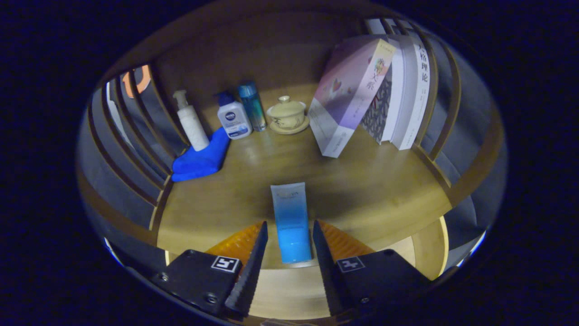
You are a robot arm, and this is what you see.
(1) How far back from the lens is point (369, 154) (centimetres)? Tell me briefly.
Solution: Along the camera's viewing axis, point (369, 154) is 23.7 centimetres out.
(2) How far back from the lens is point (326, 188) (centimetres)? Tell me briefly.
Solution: Along the camera's viewing axis, point (326, 188) is 20.3 centimetres out.
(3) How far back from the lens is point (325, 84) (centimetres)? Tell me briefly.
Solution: Along the camera's viewing axis, point (325, 84) is 25.2 centimetres out.
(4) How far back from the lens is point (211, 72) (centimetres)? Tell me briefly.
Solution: Along the camera's viewing axis, point (211, 72) is 21.8 centimetres out.
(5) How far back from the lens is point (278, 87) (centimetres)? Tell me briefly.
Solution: Along the camera's viewing axis, point (278, 87) is 28.5 centimetres out.
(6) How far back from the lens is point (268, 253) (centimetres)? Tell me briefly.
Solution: Along the camera's viewing axis, point (268, 253) is 14.3 centimetres out.
